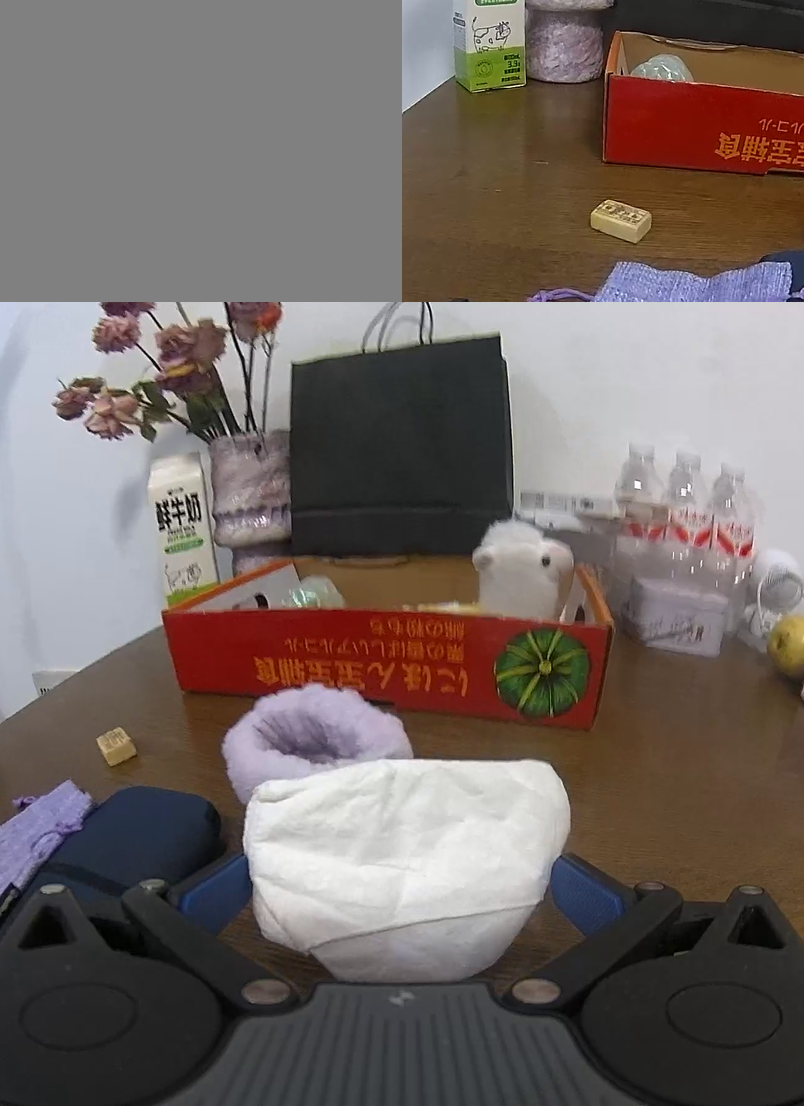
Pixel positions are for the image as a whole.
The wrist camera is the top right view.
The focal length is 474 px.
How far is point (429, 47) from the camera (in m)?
0.663
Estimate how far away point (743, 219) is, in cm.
30.9
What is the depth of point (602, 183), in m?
0.340
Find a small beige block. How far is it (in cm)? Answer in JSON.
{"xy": [621, 221], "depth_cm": 27.4}
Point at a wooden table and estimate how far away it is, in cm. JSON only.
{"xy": [478, 194], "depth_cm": 31.2}
